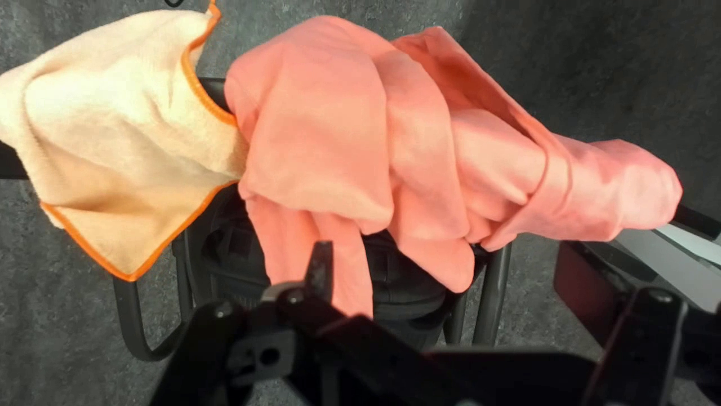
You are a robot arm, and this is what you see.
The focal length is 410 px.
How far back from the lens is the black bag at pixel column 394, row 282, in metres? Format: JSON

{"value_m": 0.41}

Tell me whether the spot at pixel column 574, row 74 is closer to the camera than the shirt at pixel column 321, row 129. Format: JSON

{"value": false}

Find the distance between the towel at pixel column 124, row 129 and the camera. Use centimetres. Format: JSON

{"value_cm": 24}

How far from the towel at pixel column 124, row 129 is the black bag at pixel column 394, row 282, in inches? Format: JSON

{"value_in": 10}

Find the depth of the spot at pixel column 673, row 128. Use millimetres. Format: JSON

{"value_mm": 1113}

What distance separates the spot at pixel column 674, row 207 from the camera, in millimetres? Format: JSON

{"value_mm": 280}

